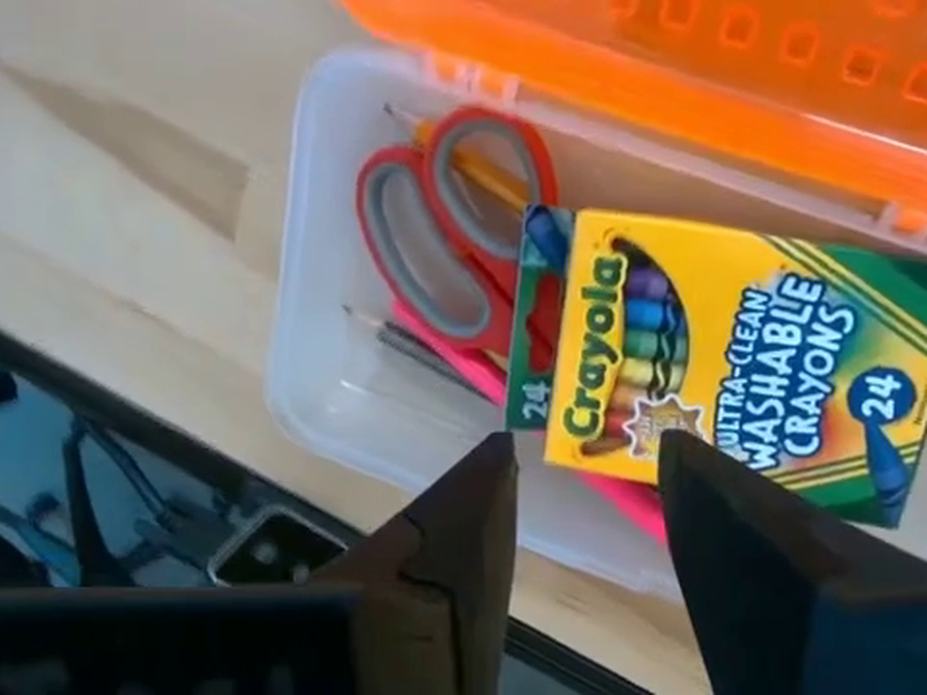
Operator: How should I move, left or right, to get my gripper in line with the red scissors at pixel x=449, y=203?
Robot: left
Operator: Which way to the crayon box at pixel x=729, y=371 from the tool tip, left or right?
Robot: right
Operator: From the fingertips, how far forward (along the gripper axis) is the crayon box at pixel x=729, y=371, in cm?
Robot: approximately 5.5 centimeters
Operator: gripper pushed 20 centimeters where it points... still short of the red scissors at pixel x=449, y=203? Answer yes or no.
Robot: no
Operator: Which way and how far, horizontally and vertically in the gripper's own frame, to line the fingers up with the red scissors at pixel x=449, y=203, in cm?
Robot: left: 4.0 centimeters / up: 2.8 centimeters
